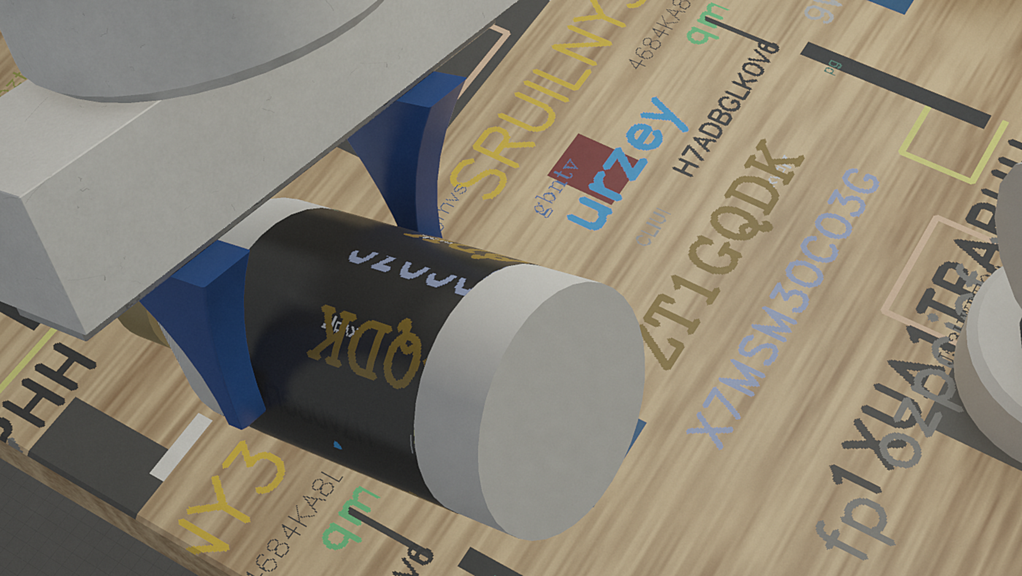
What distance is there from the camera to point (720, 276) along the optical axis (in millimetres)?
756

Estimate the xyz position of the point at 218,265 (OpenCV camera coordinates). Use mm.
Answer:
(-50, -4, 274)

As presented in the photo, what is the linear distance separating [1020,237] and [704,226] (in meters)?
0.176

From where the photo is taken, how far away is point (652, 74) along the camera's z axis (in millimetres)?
829

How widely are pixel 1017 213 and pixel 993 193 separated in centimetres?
15.5

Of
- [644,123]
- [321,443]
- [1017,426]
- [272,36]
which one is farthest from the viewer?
[644,123]

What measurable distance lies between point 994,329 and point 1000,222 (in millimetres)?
67

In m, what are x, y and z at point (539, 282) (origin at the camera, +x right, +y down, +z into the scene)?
(0.005, -0.001, 0.283)

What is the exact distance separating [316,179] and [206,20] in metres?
0.553

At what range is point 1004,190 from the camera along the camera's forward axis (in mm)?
636

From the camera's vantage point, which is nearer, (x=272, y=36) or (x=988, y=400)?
(x=272, y=36)

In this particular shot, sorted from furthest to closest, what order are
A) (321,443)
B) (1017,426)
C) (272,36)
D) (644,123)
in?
(644,123)
(1017,426)
(321,443)
(272,36)

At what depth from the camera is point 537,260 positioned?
2.506 ft

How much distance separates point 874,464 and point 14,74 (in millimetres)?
482

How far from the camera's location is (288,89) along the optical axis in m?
0.275

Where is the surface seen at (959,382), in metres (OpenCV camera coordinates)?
(0.200, 0.042, 0.710)

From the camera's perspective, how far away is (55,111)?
260 mm

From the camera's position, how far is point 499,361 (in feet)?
0.887

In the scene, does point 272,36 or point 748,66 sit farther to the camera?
point 748,66

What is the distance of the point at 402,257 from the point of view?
0.297m

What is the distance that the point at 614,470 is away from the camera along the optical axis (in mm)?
305

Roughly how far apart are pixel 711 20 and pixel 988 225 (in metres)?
0.186
